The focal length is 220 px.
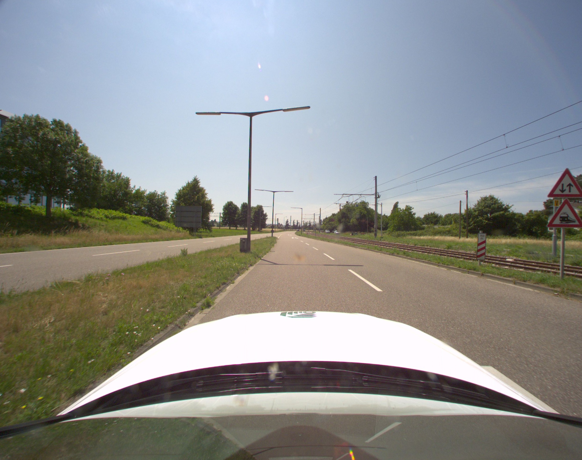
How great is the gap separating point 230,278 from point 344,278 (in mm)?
3494

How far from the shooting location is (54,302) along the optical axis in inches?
149

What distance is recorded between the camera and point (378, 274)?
7.36m

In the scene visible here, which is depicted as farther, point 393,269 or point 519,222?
point 519,222

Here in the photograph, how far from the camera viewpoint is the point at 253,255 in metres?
11.4

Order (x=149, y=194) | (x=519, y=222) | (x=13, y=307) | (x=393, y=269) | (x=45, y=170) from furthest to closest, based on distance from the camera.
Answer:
(x=149, y=194)
(x=519, y=222)
(x=45, y=170)
(x=393, y=269)
(x=13, y=307)

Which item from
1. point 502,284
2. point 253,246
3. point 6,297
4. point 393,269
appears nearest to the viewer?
point 6,297

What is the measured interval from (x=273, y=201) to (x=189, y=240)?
19.2 metres

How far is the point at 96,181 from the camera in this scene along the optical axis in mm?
23445

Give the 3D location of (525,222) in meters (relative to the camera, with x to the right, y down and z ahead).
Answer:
(49.17, -1.37, 46.56)

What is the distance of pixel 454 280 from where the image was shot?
6384mm

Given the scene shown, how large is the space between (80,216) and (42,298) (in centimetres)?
3144

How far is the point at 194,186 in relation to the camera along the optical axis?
121 ft

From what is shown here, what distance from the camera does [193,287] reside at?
197 inches

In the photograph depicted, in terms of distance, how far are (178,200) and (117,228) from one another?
944 cm

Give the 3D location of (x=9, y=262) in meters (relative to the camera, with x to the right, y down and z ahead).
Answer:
(-11.15, 1.30, 8.50)

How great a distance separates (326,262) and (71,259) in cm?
1140

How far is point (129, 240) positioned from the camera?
2002cm

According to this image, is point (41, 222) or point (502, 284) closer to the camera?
point (502, 284)

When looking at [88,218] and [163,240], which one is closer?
[163,240]

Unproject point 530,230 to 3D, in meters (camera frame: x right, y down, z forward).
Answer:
(50.15, 0.31, 46.31)

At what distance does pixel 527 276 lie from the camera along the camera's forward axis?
19.4 feet

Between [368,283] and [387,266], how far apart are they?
3272 millimetres
